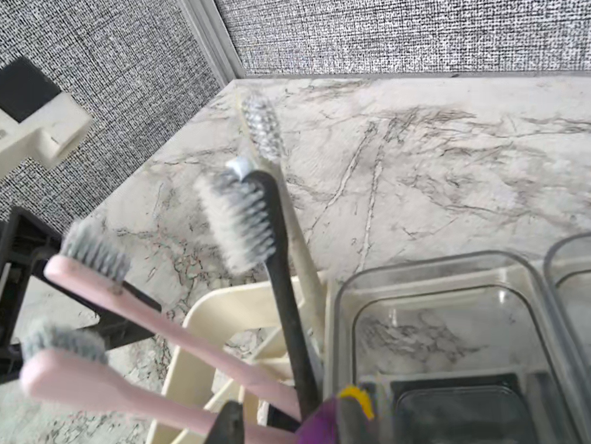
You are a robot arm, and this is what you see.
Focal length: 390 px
the spot at pixel (522, 118) camera distance (mm) = 374
distance between the spot at pixel (357, 437) and the spot at pixel (522, 118) (mm) = 381
the spot at pixel (198, 63) distance from viewpoint (mm) = 662
the spot at pixel (357, 437) z-depth (mm) = 82
the spot at pixel (15, 2) distance from viewpoint (mm) = 474
depth of the spot at pixel (425, 133) (mm) = 412
spatial distance the spot at pixel (428, 97) to the spot at pixel (425, 133) (mm) = 67
